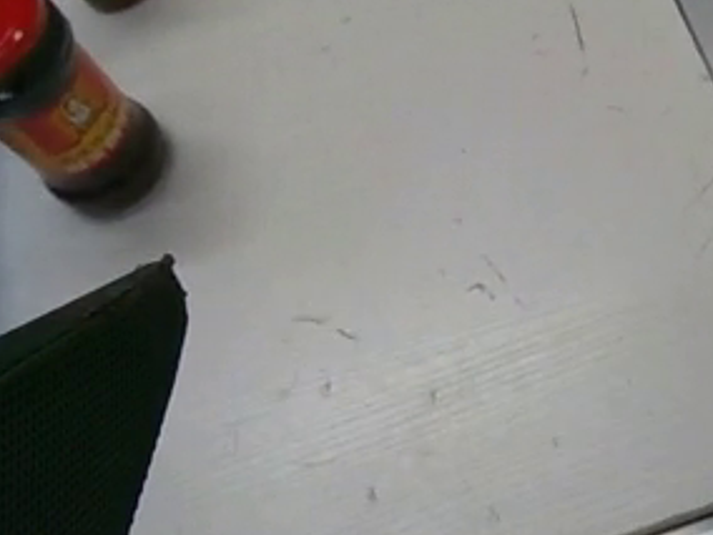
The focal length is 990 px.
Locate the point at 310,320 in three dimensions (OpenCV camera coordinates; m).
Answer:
(-0.021, 0.025, 0.492)

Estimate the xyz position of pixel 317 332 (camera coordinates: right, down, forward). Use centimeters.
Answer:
(-1.7, 3.1, 48.9)

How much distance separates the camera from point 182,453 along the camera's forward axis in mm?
485

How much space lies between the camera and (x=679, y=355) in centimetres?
42.9

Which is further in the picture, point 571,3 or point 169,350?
point 571,3

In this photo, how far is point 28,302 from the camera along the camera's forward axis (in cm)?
54.5

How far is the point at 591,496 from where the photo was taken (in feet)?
1.373

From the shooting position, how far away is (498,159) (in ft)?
1.630

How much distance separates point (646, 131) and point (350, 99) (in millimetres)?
162

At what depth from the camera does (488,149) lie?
50.0 centimetres

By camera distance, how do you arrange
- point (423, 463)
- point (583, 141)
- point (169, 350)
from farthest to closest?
1. point (583, 141)
2. point (423, 463)
3. point (169, 350)

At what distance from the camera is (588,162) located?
1.576 feet

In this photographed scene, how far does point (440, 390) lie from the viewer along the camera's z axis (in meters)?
0.458

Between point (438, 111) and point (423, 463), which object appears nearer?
point (423, 463)

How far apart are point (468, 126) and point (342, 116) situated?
70mm

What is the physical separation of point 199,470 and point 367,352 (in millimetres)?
93

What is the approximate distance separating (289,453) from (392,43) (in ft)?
0.747

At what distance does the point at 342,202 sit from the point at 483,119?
85 mm

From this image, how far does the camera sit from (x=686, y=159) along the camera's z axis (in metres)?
0.465

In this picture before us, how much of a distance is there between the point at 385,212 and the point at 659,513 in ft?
0.649

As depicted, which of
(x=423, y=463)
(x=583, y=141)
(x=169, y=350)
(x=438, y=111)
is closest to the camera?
(x=169, y=350)

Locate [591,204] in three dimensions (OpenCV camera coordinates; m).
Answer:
(0.115, -0.031, 0.471)
